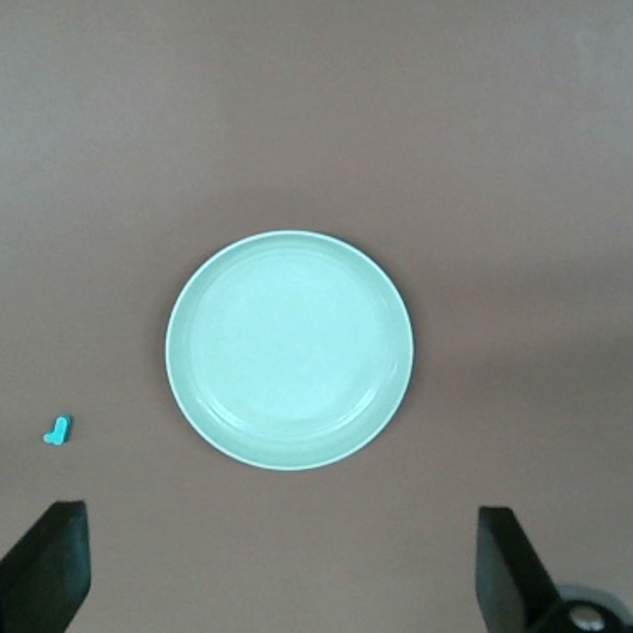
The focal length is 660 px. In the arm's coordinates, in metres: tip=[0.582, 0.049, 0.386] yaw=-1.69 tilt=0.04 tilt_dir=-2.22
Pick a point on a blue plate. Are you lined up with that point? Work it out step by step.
Blue plate: at (288, 341)
Going straight down, the gripper lands at: (298, 289)
Offset right in the image ≈ -0.009 m
Offset up in the image ≈ -0.043 m
Image right, in the arm's axes = (cos(yaw), sin(yaw)) = (cos(-1.69), sin(-1.69)) = (-0.119, -0.993)
Image up, in the arm's axes = (-sin(yaw), cos(yaw)) = (0.993, -0.119)
Move = offset right × image right + offset up × image up = -0.009 × (-0.119, -0.993) + (-0.043) × (0.993, -0.119) = (-0.042, 0.014) m
Target = tip + move = (0.582, 0.049) + (-0.042, 0.014) = (0.540, 0.063) m
Distance to move = √((-0.042)² + 0.014²) = 0.044 m
Lined up (within 0.02 m)? 0.044 ≥ 0.02, so no
